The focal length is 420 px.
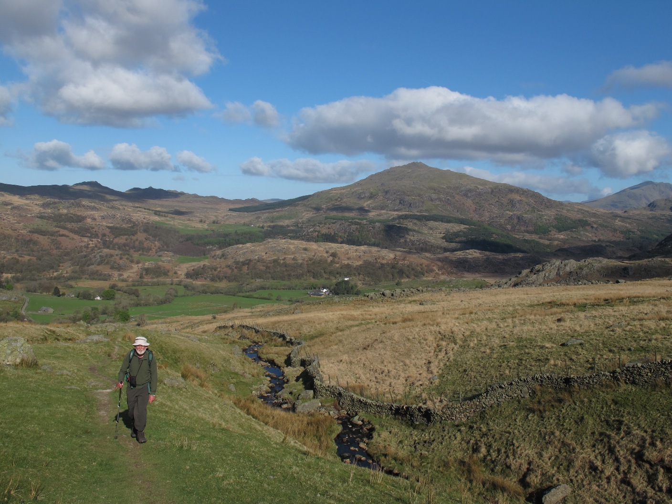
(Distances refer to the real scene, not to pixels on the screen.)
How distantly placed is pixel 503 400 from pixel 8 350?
25.1 metres

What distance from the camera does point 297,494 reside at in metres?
12.6

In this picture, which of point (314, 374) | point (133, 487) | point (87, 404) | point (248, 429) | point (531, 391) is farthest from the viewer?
point (314, 374)

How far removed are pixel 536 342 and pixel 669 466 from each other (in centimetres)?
1498

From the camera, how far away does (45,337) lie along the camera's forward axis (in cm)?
2803

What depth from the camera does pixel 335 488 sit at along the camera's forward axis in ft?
45.3

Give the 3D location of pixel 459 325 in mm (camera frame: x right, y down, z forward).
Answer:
(12023, 7112, 40875)

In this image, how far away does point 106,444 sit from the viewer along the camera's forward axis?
1323 cm

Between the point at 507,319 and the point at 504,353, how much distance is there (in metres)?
10.6

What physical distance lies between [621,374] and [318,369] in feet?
70.4

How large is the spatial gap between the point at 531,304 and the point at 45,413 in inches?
1867

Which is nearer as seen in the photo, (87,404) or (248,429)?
(87,404)

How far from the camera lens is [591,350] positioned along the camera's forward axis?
2778 centimetres

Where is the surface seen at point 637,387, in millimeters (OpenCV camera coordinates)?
(15468, 6944, 21609)

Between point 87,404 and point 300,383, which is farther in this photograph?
point 300,383

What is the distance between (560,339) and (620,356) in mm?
5705

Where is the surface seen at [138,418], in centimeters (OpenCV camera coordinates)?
(-638, 538, 1361)

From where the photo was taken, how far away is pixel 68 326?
3691 cm

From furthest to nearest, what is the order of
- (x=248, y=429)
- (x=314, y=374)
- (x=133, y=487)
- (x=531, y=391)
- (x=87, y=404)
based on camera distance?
(x=314, y=374) → (x=531, y=391) → (x=248, y=429) → (x=87, y=404) → (x=133, y=487)

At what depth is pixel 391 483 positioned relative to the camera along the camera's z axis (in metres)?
16.2

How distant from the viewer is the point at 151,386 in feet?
45.1

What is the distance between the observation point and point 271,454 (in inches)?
638

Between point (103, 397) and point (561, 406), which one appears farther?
point (561, 406)
